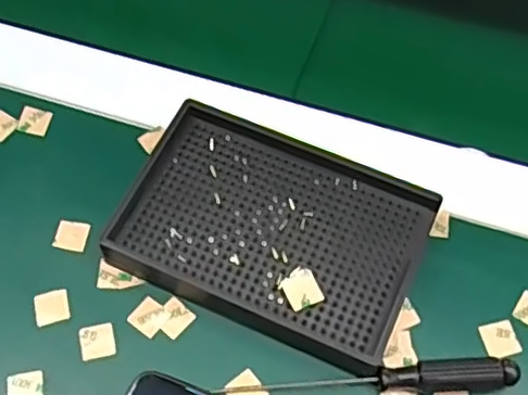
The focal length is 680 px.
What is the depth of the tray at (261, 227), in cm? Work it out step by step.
Endpoints: (135, 183), (407, 289)
Real size ≈ 14.0 cm
Size in the image = √((407 − 135)² + (289 − 183)²) = 292 px
Depth = focal length × real size / size in the image = 680 × 14.0 / 292 = 32.6 cm
